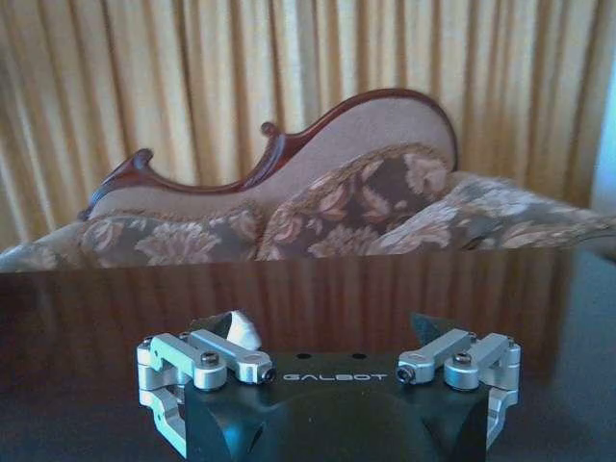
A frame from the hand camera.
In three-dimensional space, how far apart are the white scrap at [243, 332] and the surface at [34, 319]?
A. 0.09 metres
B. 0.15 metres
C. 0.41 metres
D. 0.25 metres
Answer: D. 0.25 metres
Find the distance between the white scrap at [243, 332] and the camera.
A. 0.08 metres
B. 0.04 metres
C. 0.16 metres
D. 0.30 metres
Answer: D. 0.30 metres
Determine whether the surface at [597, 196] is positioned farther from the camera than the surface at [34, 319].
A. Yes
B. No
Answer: A. Yes
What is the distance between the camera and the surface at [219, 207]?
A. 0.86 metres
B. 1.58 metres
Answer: B. 1.58 metres
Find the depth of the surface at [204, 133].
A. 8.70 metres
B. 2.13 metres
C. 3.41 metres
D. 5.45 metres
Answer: B. 2.13 metres
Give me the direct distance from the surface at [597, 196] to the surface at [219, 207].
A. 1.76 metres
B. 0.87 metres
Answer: A. 1.76 metres
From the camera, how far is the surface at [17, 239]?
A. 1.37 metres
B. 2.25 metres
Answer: B. 2.25 metres
